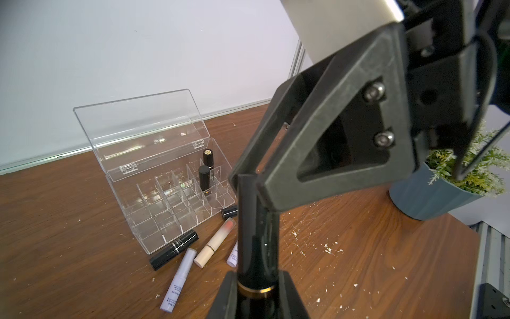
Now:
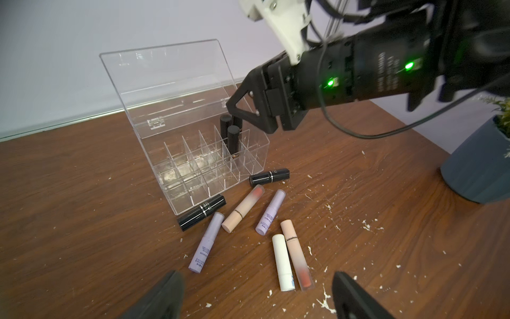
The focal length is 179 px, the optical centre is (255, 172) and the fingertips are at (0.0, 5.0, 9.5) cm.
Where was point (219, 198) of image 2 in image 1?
[191, 234]
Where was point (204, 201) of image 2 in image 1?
[176, 237]
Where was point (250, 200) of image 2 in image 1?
[221, 234]
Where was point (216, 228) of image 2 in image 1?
[188, 265]
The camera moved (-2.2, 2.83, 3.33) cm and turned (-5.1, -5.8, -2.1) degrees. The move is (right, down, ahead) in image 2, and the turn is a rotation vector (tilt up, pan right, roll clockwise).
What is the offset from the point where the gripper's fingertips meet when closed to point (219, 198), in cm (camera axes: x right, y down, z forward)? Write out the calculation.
Match in image 1: (191, 234)
Lens distortion: small, but non-square pixels can throw off triangulation
Depth by eye ≈ 29.4 cm
Right of the camera ≈ -5.9 cm
Down from the camera ≈ 3.9 cm
From the fingertips = (right, down, depth) - fingertips = (-5.9, 3.9, 29.4) - (0.0, 5.0, 9.5) = (-5.9, -1.1, 19.9) cm
Is that point where the fingertips would close? no
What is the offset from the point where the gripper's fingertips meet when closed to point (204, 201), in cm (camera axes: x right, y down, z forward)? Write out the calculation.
Match in image 1: (176, 237)
Lens distortion: small, but non-square pixels can throw off triangulation
Depth by eye ≈ 30.6 cm
Right of the camera ≈ -8.7 cm
Down from the camera ≈ 4.5 cm
From the fingertips = (right, down, depth) - fingertips = (-8.7, 4.5, 30.6) - (0.0, 5.0, 9.5) = (-8.7, -0.5, 21.1) cm
Is that point where the fingertips would close? no
